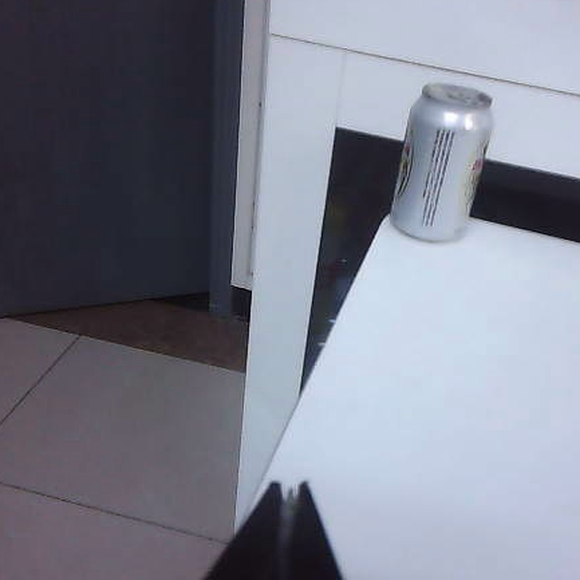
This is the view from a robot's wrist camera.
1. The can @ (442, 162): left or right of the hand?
The answer is right.
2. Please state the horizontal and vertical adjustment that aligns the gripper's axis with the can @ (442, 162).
Move 7.7 centimetres to the right and 7.9 centimetres down.
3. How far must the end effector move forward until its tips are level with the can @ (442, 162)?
37.3 centimetres ahead.
